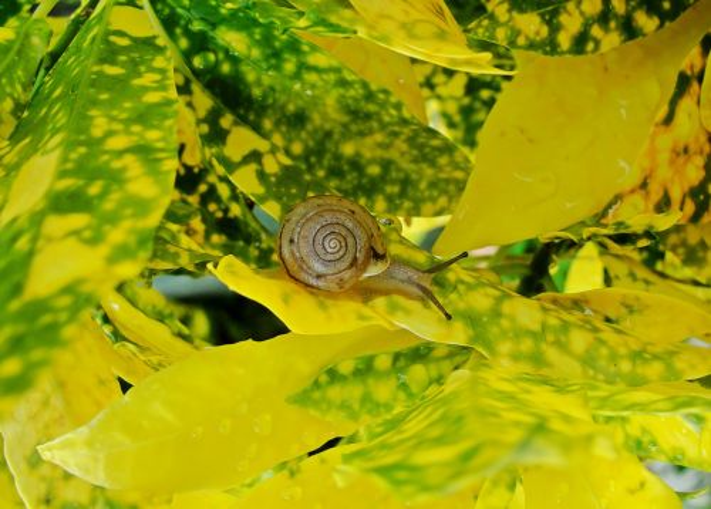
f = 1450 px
Find the depth of the green leaf at (x=214, y=415).
=> ~26.6 cm.
